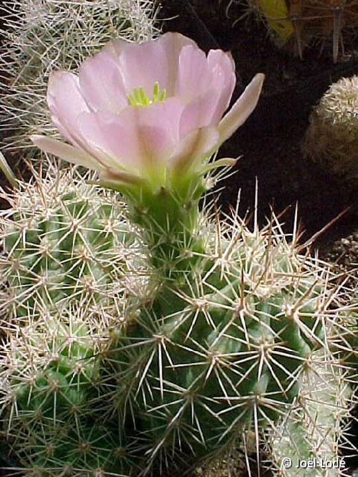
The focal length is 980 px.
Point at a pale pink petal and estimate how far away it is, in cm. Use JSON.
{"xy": [134, 134], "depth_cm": 24.4}
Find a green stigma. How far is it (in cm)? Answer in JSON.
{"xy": [144, 98], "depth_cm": 25.9}
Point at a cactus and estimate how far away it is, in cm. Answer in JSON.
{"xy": [221, 340], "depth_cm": 27.8}
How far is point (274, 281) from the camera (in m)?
0.288
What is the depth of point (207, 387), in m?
0.283
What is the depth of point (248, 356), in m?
0.279
